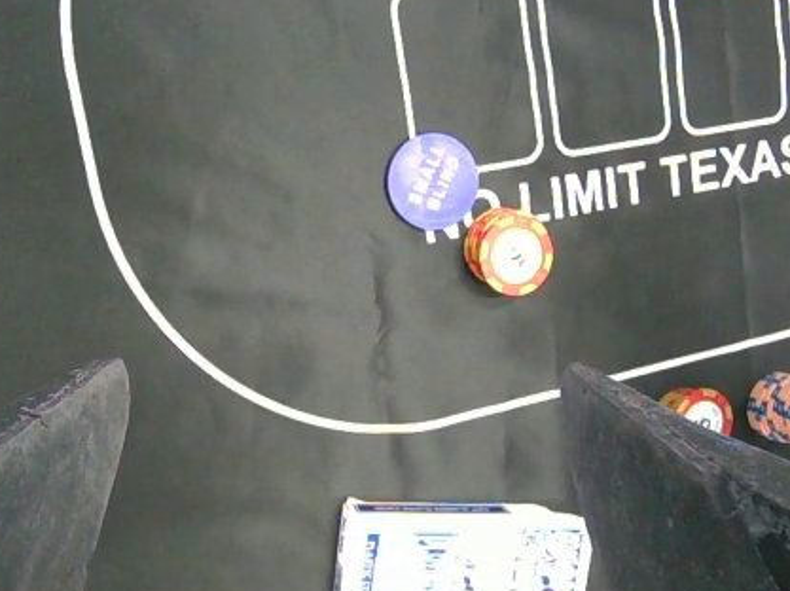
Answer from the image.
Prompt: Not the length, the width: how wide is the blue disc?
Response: Roughly 47 mm.

